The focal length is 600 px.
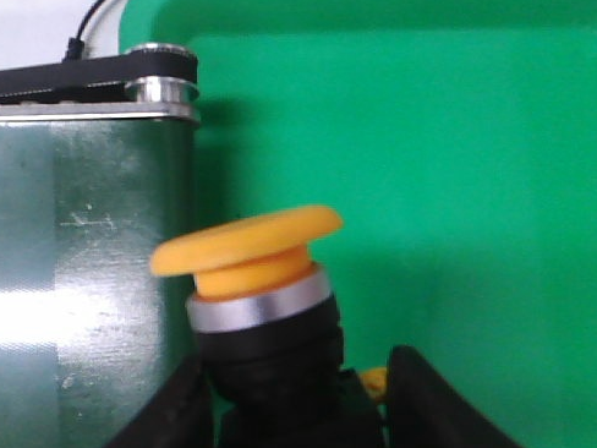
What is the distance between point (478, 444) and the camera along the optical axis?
3.10 inches

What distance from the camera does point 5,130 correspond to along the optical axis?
0.681ft

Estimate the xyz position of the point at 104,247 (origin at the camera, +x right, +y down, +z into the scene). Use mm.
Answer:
(-66, 8, 206)

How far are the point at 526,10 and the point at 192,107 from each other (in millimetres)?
176

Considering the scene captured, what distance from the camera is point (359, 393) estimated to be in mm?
109

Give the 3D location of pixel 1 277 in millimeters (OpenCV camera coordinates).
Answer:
(-99, 18, 200)

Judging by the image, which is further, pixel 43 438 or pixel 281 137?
pixel 281 137

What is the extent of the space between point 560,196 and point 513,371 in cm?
8.8

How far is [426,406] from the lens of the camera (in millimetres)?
89

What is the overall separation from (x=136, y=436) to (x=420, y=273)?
0.711ft

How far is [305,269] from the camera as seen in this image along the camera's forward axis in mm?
108

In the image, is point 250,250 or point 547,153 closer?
point 250,250

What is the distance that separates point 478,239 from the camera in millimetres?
289

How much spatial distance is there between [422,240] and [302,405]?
0.195 meters

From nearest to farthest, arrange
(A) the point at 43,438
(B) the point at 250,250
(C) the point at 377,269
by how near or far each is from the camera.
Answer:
(B) the point at 250,250 → (A) the point at 43,438 → (C) the point at 377,269

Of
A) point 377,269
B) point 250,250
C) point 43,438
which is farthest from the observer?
point 377,269

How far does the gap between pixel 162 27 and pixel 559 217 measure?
0.205 metres

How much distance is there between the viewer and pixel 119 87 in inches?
8.65

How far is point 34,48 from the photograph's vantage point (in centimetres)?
28.1

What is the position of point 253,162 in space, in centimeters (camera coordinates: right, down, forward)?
(-2.1, -2.9, 28.3)

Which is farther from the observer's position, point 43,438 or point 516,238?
point 516,238

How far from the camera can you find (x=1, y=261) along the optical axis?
0.201 m

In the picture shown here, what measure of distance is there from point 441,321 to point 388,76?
120 mm
